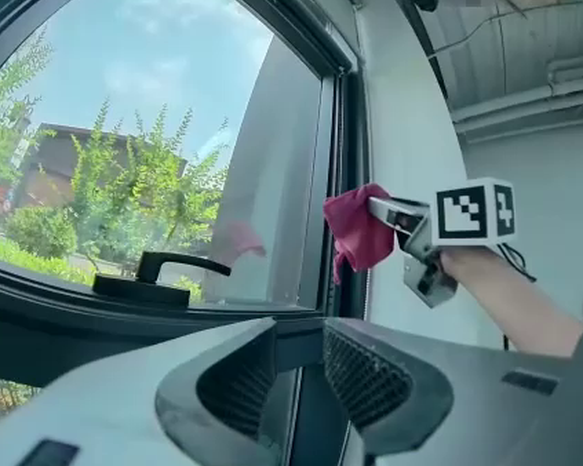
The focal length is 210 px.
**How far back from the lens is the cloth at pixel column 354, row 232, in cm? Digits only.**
30.6

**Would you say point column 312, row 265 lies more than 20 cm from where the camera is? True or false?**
True

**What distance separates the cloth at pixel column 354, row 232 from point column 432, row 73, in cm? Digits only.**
54.2

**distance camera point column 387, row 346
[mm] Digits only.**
74

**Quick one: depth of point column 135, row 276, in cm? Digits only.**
21.9

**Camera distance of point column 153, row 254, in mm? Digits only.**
230

